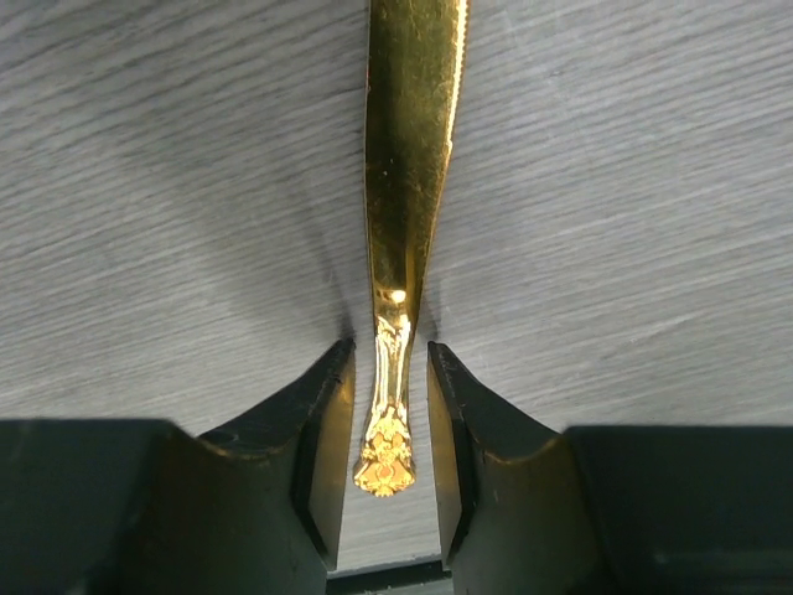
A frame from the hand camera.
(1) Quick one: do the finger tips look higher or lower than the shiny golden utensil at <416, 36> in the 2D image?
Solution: lower
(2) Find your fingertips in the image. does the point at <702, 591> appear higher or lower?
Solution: lower
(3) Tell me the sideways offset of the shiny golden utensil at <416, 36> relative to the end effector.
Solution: right: 0.6 centimetres
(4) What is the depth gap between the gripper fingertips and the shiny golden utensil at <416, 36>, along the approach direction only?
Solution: 1.5 centimetres
